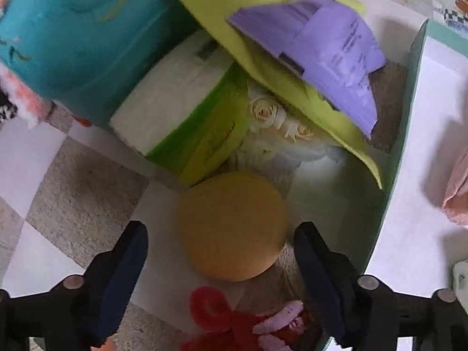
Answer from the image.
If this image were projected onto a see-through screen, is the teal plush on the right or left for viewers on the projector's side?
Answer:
left
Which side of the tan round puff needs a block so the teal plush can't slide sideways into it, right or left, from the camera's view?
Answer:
left
